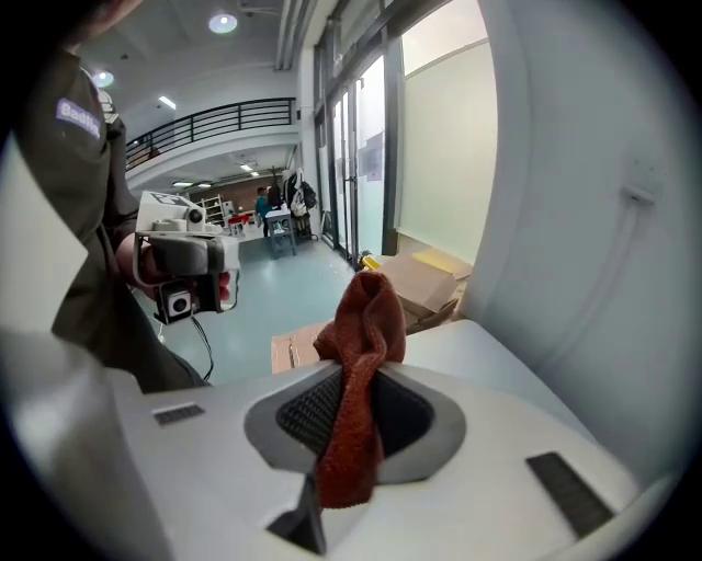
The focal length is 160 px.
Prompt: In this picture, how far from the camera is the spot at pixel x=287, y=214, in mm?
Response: approximately 2458 mm

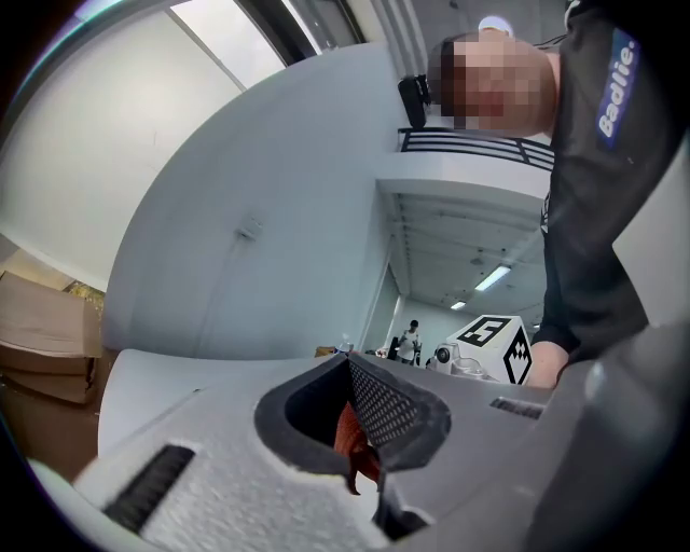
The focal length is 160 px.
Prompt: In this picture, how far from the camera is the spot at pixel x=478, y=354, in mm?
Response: approximately 122 mm

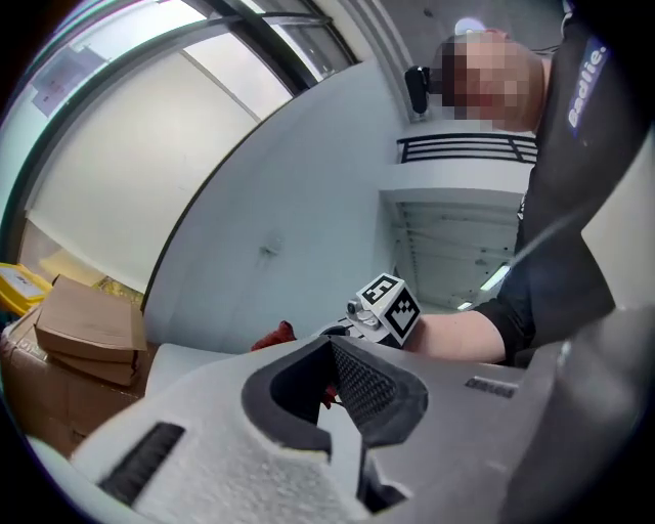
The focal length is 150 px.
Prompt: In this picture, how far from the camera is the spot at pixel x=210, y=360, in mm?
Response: approximately 378 mm

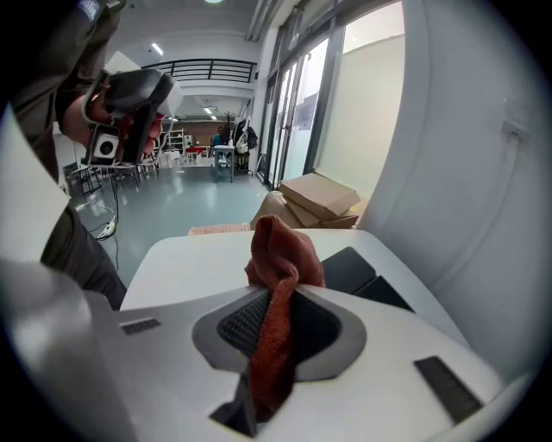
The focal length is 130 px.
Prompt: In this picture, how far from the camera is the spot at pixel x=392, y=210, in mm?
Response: approximately 347 mm

